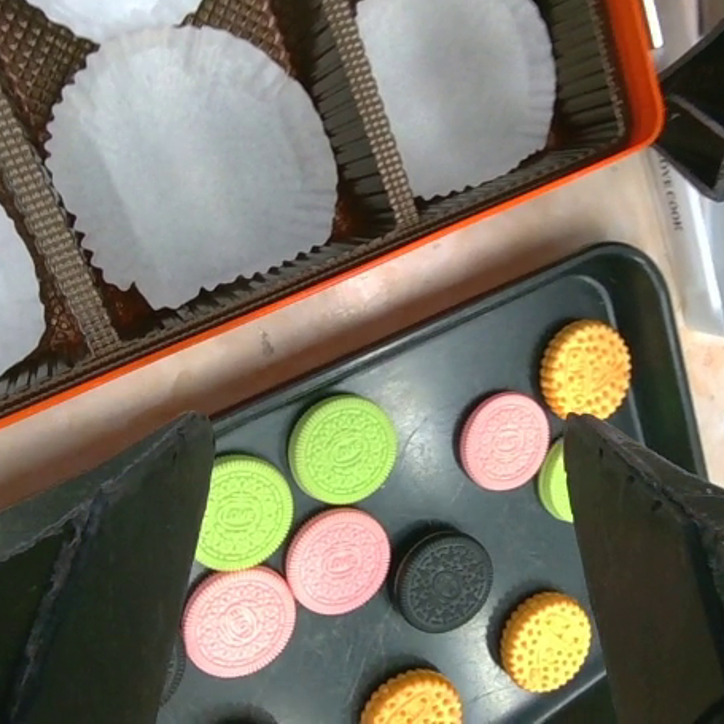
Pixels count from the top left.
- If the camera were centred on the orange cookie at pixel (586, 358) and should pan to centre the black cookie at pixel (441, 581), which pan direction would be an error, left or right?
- right
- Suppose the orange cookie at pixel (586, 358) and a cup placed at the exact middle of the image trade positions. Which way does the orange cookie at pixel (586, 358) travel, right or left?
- left
